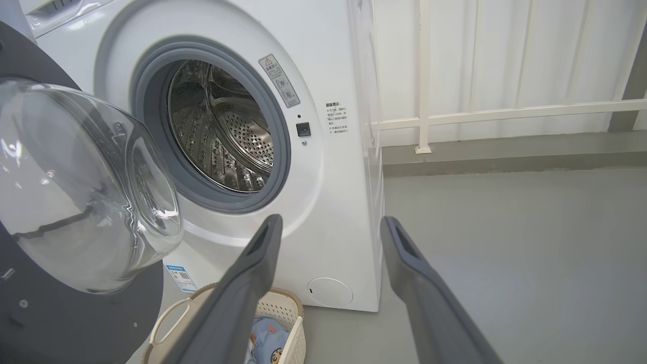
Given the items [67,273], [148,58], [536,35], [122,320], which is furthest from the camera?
[536,35]

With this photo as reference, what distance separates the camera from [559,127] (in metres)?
1.08

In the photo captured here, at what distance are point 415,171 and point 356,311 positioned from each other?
722mm

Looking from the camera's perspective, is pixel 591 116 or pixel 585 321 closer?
pixel 585 321

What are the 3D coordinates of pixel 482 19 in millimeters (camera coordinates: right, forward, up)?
(621, 935, 626)

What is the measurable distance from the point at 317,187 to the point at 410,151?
0.88 m

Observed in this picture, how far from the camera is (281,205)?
0.48m

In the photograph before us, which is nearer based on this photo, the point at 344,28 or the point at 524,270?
the point at 344,28

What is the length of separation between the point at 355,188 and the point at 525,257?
569 millimetres

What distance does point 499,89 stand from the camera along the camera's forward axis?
1040 mm

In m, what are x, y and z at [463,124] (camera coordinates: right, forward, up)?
(0.674, 1.184, 0.272)

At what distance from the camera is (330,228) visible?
0.45 m

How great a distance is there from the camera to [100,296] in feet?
0.87

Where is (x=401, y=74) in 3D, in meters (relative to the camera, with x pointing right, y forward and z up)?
(0.338, 1.062, 0.458)

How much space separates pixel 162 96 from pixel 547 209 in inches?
44.41

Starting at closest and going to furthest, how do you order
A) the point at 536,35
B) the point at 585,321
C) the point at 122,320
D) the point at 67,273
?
the point at 67,273
the point at 122,320
the point at 585,321
the point at 536,35

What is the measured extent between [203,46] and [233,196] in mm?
292

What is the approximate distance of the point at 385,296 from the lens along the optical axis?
1.988ft

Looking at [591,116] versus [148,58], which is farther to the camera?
[591,116]

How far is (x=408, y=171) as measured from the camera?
111.7 centimetres

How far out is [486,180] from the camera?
1.03 m

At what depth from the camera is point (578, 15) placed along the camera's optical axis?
83.7 centimetres

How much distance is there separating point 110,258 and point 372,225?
1.203 ft
